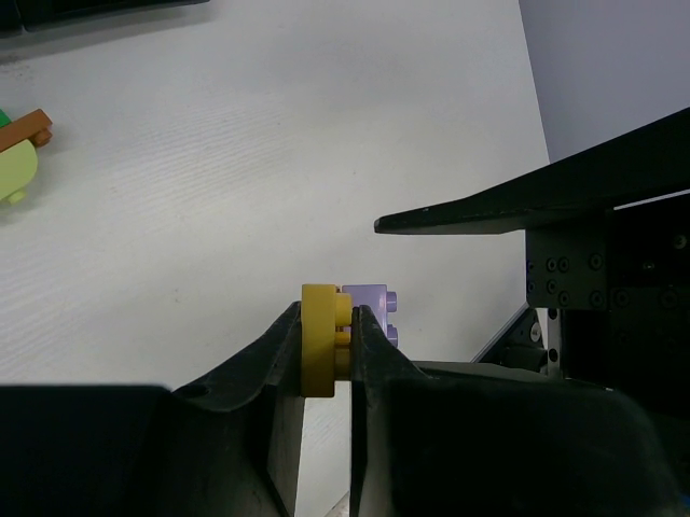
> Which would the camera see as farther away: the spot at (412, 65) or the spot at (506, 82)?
spot at (506, 82)
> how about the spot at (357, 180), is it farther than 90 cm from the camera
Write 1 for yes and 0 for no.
0
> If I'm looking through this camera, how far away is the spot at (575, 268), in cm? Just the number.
18
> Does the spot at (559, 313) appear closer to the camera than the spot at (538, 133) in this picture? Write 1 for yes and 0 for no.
1
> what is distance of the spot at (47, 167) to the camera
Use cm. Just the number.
26
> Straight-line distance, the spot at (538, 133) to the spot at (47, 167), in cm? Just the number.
62
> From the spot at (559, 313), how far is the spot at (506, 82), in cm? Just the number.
48
